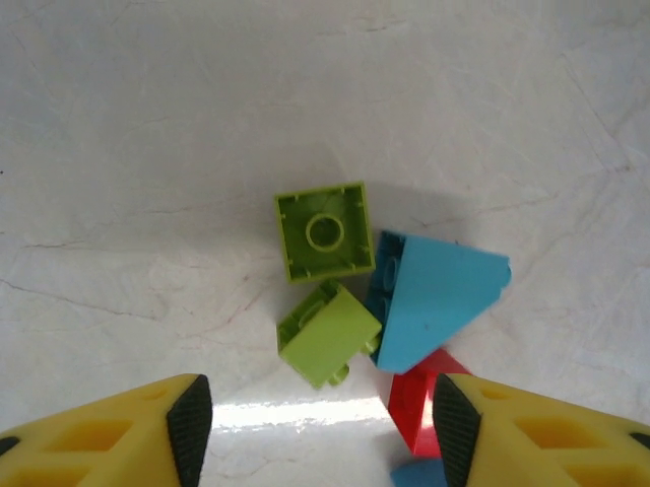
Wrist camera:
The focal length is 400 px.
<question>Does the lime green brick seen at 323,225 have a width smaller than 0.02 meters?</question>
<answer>no</answer>
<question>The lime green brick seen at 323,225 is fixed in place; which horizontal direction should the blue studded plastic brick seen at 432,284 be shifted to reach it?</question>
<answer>left</answer>
